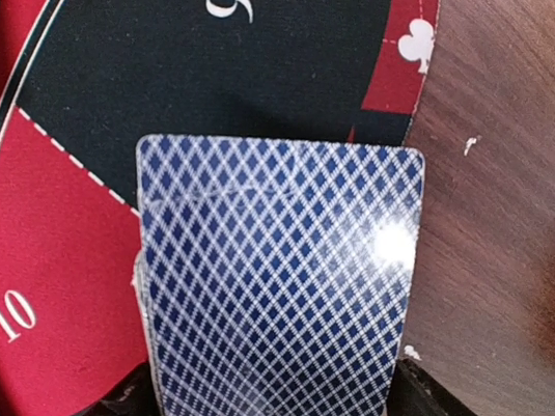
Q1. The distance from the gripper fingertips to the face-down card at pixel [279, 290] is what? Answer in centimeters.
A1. The face-down card at pixel [279, 290] is 4.4 centimeters away.

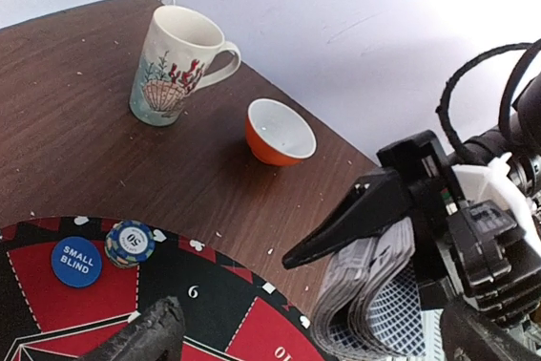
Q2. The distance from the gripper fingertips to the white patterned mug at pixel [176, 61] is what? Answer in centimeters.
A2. The white patterned mug at pixel [176, 61] is 31.6 centimeters away.

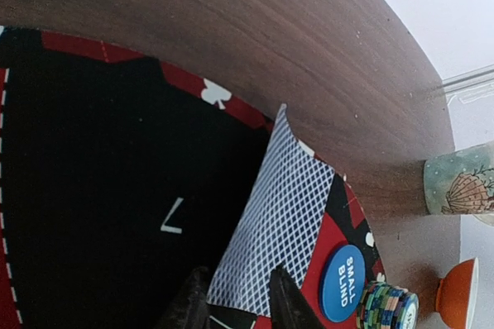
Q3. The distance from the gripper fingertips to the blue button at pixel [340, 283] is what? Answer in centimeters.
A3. The blue button at pixel [340, 283] is 8.2 centimeters away.

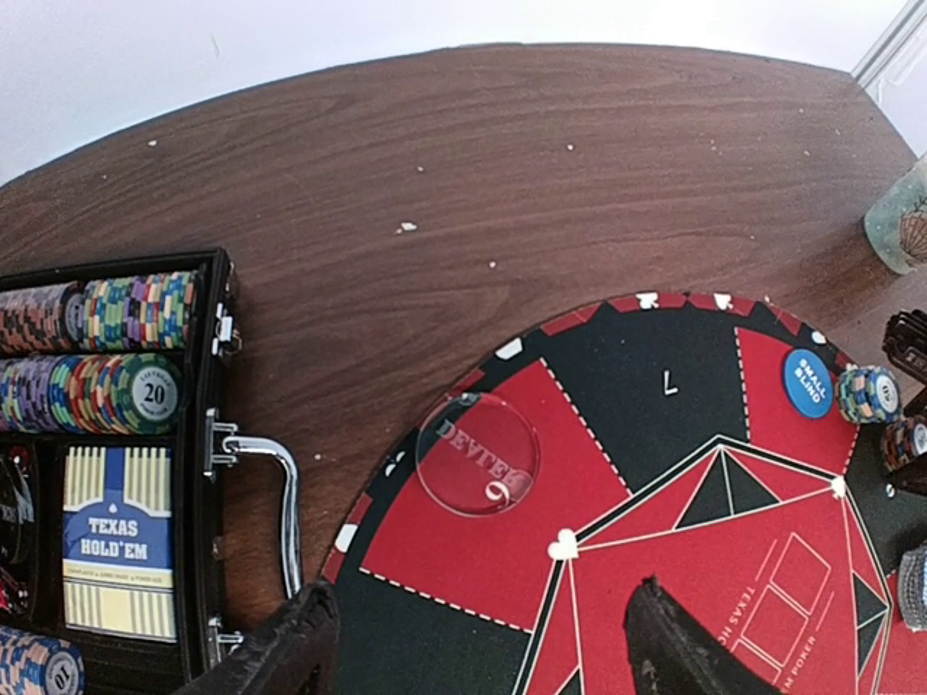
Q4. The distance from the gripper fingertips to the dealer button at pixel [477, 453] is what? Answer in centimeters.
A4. The dealer button at pixel [477, 453] is 14.0 centimeters away.

